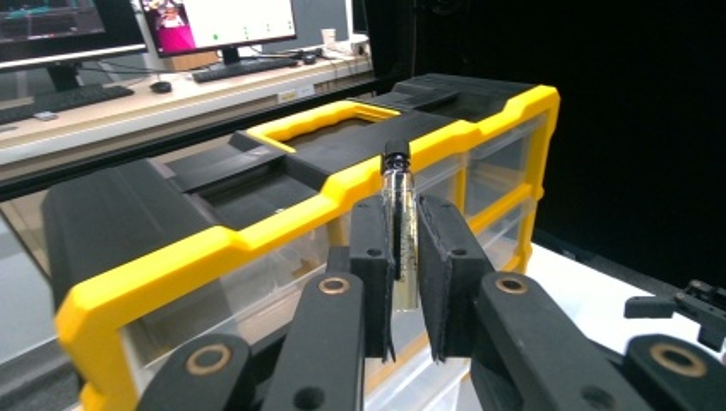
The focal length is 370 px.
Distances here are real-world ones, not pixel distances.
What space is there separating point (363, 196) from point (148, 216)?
0.375 feet

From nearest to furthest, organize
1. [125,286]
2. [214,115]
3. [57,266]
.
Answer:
[125,286]
[57,266]
[214,115]

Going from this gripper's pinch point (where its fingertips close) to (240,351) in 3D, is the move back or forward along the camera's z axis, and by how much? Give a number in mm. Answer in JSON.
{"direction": "back", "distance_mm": 54}

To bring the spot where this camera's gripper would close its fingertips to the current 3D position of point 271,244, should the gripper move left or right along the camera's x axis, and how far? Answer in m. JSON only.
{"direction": "left", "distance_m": 0.055}

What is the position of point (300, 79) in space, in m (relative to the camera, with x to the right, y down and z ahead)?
(-0.253, -0.503, 1.480)

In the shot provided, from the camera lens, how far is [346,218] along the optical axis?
213mm

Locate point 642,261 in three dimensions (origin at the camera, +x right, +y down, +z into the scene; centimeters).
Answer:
(88.1, 17.5, 116.3)

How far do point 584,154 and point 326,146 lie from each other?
118.3 cm

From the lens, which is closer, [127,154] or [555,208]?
[127,154]

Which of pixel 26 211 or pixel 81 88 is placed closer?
pixel 26 211

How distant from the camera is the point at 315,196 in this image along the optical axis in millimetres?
211

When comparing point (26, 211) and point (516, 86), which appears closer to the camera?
point (516, 86)

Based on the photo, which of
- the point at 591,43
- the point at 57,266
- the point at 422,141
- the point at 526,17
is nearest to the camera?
the point at 57,266

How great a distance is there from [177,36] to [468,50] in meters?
1.186

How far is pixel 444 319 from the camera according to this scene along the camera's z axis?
0.266 ft

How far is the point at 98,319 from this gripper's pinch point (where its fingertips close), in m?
0.119

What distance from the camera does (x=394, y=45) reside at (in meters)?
1.407

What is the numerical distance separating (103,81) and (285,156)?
178.3cm

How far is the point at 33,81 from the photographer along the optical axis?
4.953 ft

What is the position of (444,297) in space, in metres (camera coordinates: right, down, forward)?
(0.017, 0.020, 0.080)

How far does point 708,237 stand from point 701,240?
2.1cm

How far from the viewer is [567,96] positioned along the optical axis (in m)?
1.146

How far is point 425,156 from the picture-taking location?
0.814ft

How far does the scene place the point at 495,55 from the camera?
1.294 metres

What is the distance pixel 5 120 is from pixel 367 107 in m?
1.423

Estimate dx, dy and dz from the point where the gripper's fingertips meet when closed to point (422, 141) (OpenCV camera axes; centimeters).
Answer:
(3.0, -5.1, 13.7)

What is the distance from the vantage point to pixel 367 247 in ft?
0.275
